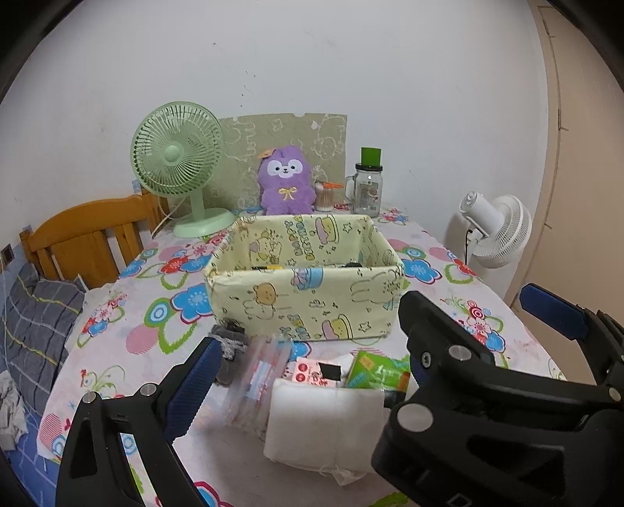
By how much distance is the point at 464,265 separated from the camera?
1.355 feet

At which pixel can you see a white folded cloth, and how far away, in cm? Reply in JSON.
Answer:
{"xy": [324, 425], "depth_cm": 14.8}

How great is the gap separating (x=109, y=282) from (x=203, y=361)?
3.133 ft

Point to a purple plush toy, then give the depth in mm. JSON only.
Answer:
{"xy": [287, 181], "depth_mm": 556}

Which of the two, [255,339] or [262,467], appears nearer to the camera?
[262,467]

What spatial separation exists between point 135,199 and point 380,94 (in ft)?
2.628

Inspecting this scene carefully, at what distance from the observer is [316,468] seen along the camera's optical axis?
13.6 cm

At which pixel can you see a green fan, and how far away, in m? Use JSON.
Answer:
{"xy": [178, 156], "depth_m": 0.377}

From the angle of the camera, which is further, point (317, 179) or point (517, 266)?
point (517, 266)

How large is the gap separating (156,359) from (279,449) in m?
0.185

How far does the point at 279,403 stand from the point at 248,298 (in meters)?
0.098

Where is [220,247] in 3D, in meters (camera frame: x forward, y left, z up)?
(0.251, 0.105, 0.027)

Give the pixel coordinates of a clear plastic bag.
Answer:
(257, 378)

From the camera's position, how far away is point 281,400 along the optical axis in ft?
0.532

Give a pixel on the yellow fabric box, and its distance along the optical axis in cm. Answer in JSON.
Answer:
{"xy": [308, 296], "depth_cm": 22.3}

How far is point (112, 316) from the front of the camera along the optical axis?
276mm

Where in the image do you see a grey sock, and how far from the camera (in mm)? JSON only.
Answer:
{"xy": [230, 345], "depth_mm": 201}

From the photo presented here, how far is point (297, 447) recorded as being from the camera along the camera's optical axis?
141 millimetres

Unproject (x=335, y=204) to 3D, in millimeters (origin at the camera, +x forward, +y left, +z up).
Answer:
(695, -61, 202)

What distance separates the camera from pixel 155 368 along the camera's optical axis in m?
0.216

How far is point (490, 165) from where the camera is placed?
0.706m

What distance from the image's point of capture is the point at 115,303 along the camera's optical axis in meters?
0.297

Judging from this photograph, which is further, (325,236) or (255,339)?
(325,236)
